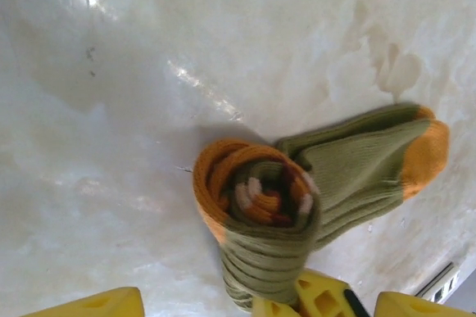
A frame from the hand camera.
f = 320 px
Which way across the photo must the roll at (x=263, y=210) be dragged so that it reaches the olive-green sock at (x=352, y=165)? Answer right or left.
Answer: right
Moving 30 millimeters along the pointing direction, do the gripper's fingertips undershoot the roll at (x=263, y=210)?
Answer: yep
